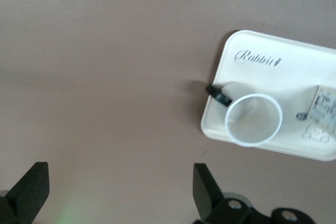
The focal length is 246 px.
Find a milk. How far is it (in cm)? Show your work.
Pixel: (325, 109)
Opposite edges: (321, 86), (321, 128)
Size in pixels = 128 - 86 = 42 px
Physical size ≈ 8.1 cm
Distance = focal length · physical size / size in pixels = 246 · 8.1 / 42 = 47.4 cm
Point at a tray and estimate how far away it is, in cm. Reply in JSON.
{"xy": [286, 58], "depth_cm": 46.3}
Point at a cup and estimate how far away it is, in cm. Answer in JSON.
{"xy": [252, 118], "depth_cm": 47.9}
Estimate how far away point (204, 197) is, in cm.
12.4
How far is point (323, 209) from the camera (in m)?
0.557
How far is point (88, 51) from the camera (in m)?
0.469
